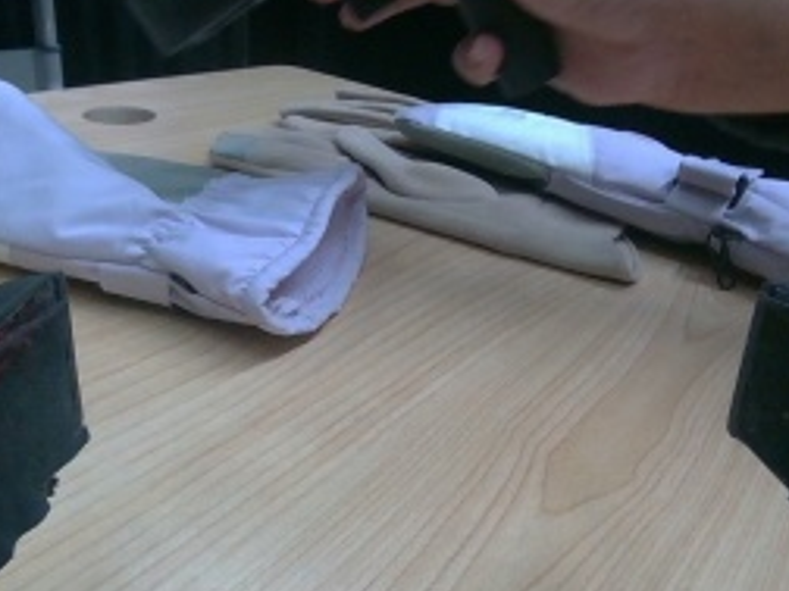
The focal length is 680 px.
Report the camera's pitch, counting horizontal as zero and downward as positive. 29 degrees
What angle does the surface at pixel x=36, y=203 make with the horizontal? 44 degrees
